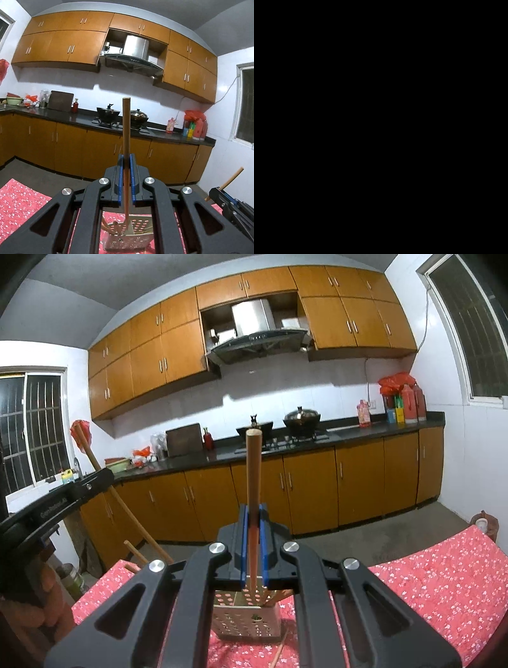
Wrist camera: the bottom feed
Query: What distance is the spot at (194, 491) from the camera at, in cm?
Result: The camera is 147.9 centimeters from the spot at (194, 491).
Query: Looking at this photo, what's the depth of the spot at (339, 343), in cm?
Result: It's 128.4 centimeters away.
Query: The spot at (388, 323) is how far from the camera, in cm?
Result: 113.8 centimeters, roughly.
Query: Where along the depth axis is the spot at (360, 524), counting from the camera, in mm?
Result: Estimated at 1428 millimeters.
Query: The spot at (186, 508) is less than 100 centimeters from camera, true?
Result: No.
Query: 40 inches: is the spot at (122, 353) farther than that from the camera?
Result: Yes.
